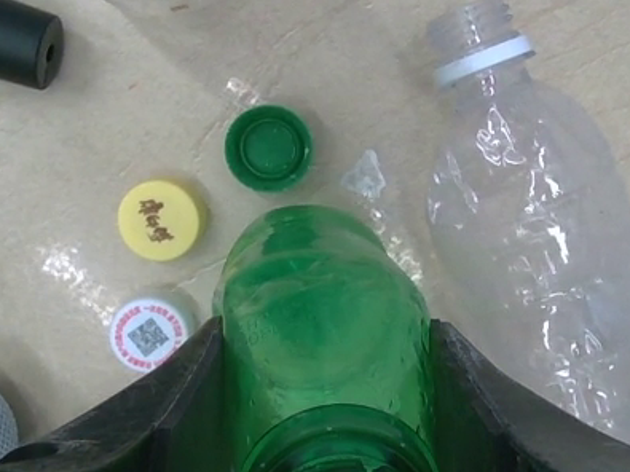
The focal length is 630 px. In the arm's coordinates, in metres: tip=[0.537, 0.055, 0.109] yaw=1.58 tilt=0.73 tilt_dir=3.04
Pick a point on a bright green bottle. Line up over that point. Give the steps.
Bright green bottle: pixel (329, 393)
Going straight down, the gripper lands at: (335, 333)
Offset right in the picture ≈ -0.005 m
Offset up in the picture ≈ 0.001 m
Picture right, in the arm's axes = (cos(yaw), sin(yaw)) = (cos(1.58), sin(1.58)) = (-0.009, 1.000)
Picture up, in the arm's axes = (-sin(yaw), cos(yaw)) = (-1.000, -0.009)
Move = offset right × picture right + offset up × picture up = -0.005 × (-0.009, 1.000) + 0.001 × (-1.000, -0.009) = (-0.001, -0.005) m
New position = tip + move = (0.537, 0.055) + (-0.001, -0.005) = (0.536, 0.050) m
Length of the move = √((-0.001)² + (-0.005)²) = 0.005 m
Already lined up (within 0.02 m)? 0.005 < 0.02, so yes
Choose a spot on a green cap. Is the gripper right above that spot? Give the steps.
Green cap: pixel (268, 147)
Going straight down, the gripper lands at: (335, 333)
Offset right in the picture ≈ -0.016 m
Offset up in the picture ≈ 0.044 m
Picture right, in the arm's axes = (cos(yaw), sin(yaw)) = (cos(1.58), sin(1.58)) = (-0.009, 1.000)
Picture up, in the arm's axes = (-sin(yaw), cos(yaw)) = (-1.000, -0.009)
Move = offset right × picture right + offset up × picture up = -0.016 × (-0.009, 1.000) + 0.044 × (-1.000, -0.009) = (-0.044, -0.016) m
New position = tip + move = (0.537, 0.055) + (-0.044, -0.016) = (0.493, 0.039) m
Length of the move = √((-0.044)² + (-0.016)²) = 0.047 m
Lined up (within 0.02 m)? 0.047 ≥ 0.02, so no
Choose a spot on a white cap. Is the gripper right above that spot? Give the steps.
White cap: pixel (152, 334)
Going straight down, the gripper lands at: (335, 333)
Offset right in the picture ≈ -0.060 m
Offset up in the picture ≈ -0.022 m
Picture right, in the arm's axes = (cos(yaw), sin(yaw)) = (cos(1.58), sin(1.58)) = (-0.009, 1.000)
Picture up, in the arm's axes = (-sin(yaw), cos(yaw)) = (-1.000, -0.009)
Move = offset right × picture right + offset up × picture up = -0.060 × (-0.009, 1.000) + (-0.022) × (-1.000, -0.009) = (0.023, -0.060) m
New position = tip + move = (0.537, 0.055) + (0.023, -0.060) = (0.560, -0.005) m
Length of the move = √(0.023² + (-0.060)²) = 0.064 m
Lined up (within 0.02 m)? 0.064 ≥ 0.02, so no
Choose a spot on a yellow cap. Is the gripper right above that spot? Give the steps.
Yellow cap: pixel (163, 214)
Going straight down, the gripper lands at: (335, 333)
Offset right in the picture ≈ -0.053 m
Offset up in the picture ≈ 0.021 m
Picture right, in the arm's axes = (cos(yaw), sin(yaw)) = (cos(1.58), sin(1.58)) = (-0.009, 1.000)
Picture up, in the arm's axes = (-sin(yaw), cos(yaw)) = (-1.000, -0.009)
Move = offset right × picture right + offset up × picture up = -0.053 × (-0.009, 1.000) + 0.021 × (-1.000, -0.009) = (-0.021, -0.053) m
New position = tip + move = (0.537, 0.055) + (-0.021, -0.053) = (0.516, 0.002) m
Length of the move = √((-0.021)² + (-0.053)²) = 0.057 m
Lined up (within 0.02 m)? 0.057 ≥ 0.02, so no
